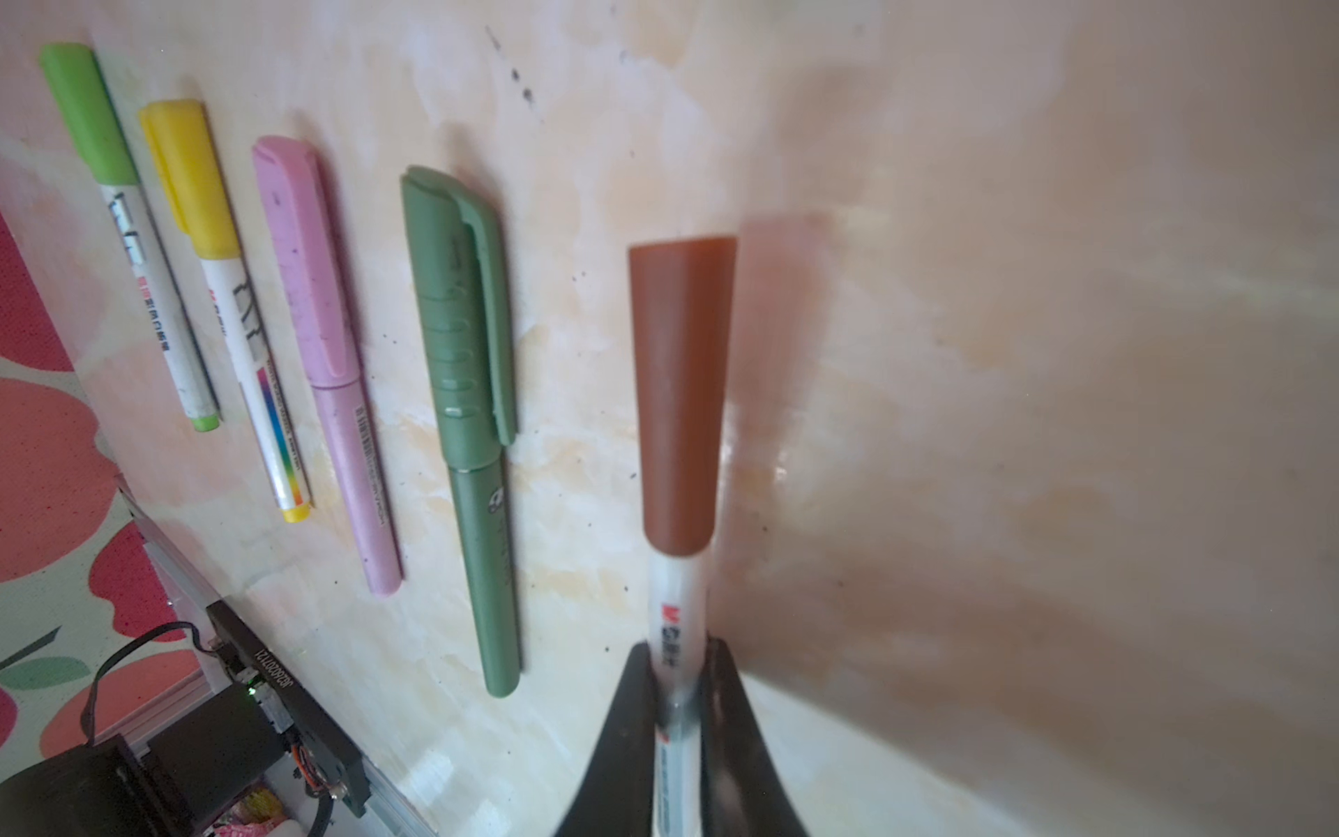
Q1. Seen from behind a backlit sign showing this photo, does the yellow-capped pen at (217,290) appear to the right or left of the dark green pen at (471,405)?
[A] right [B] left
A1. A

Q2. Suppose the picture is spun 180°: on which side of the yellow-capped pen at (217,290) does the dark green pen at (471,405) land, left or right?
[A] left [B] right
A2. A

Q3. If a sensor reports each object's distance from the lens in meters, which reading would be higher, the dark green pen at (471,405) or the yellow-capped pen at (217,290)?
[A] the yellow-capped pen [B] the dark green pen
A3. A

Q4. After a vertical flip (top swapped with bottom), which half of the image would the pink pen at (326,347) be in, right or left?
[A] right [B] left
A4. B

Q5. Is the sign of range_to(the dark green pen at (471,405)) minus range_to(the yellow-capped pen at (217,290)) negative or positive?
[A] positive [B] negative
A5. B

